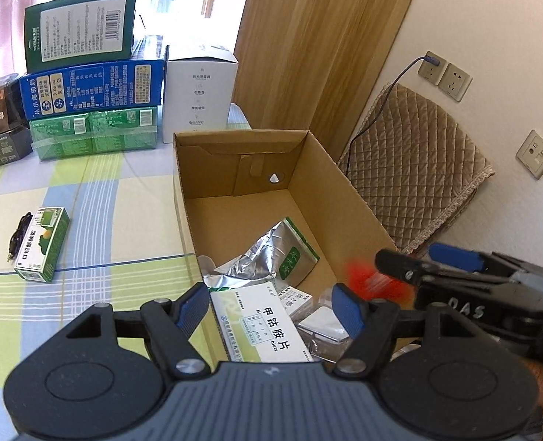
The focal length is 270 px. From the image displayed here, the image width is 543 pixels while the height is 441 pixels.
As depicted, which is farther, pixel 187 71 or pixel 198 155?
pixel 187 71

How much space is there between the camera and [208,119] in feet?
1.673

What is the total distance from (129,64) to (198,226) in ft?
0.964

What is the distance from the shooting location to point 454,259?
198mm

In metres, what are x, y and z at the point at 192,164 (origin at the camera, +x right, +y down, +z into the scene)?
(-0.114, -0.081, 0.379)

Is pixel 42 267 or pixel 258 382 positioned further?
pixel 42 267

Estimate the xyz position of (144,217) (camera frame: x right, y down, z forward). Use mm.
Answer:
(-197, -5, 392)

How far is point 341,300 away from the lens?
0.413 ft

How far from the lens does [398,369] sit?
0.178 ft

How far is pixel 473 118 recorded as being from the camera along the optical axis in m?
0.523

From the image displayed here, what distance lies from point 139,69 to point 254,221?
323mm

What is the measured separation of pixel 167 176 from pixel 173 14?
1.653m

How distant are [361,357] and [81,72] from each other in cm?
50.7

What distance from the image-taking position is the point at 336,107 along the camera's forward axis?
833mm

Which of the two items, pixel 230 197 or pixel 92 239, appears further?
pixel 230 197

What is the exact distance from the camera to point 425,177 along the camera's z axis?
2.069 ft

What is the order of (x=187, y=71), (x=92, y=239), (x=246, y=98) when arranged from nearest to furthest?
(x=92, y=239), (x=187, y=71), (x=246, y=98)

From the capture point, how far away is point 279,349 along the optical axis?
23.2 cm

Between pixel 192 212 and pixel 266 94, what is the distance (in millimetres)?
457

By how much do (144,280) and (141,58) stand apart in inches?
13.70

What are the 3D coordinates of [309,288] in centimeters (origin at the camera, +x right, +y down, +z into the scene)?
(5.5, 9.8, 38.3)

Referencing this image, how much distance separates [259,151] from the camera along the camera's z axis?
40.6cm

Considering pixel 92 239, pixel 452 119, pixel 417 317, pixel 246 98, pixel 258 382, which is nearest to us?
pixel 258 382
